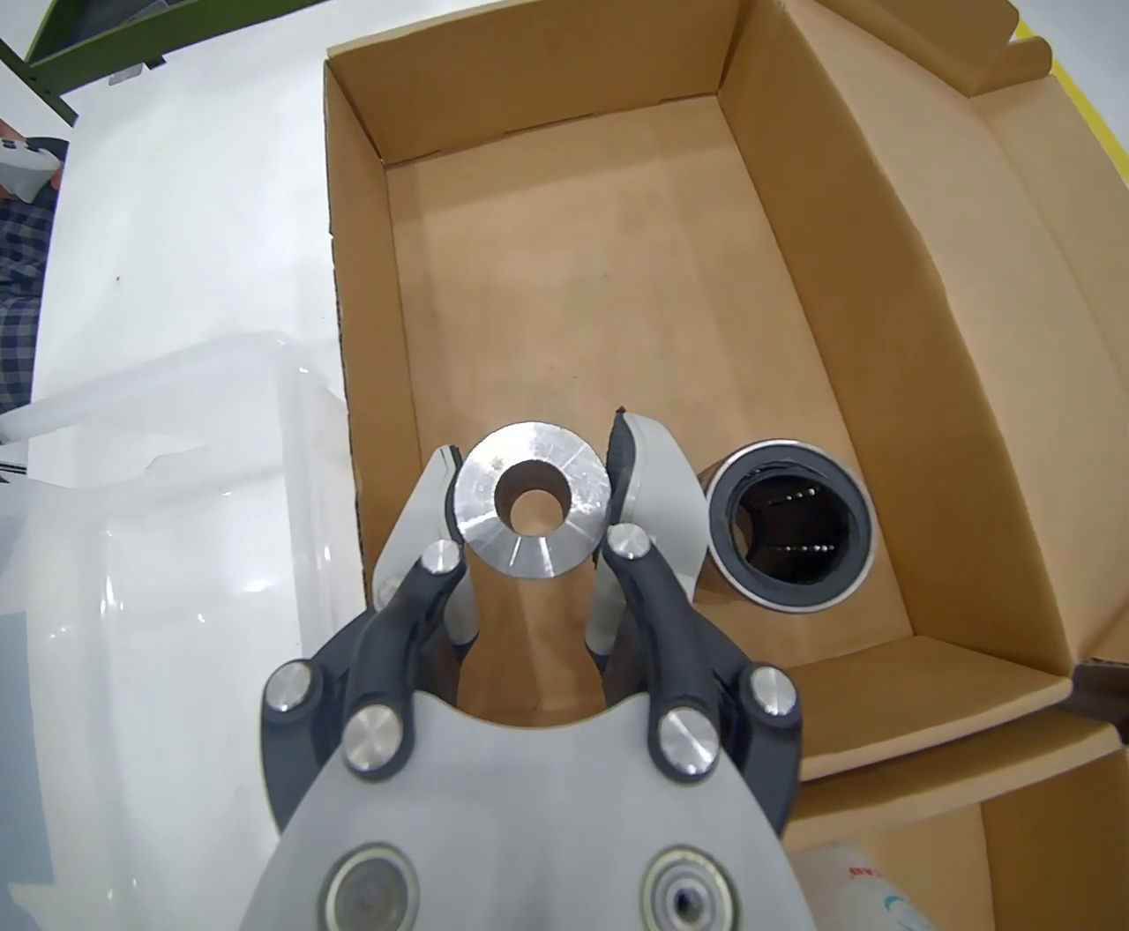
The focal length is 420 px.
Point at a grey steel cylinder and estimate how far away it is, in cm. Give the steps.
Location: (547, 554)
Opposite edges: (520, 577), (541, 421)
Span in pixels = sqrt((541 - 520)^2 + (577 - 421)^2) = 157 px
Physical span: about 4.0 cm
Depth = focal length * physical span / span in pixels = 420 * 4.0 / 157 = 10.7 cm
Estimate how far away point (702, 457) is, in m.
0.196
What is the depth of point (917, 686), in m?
0.134
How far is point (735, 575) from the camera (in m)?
0.119
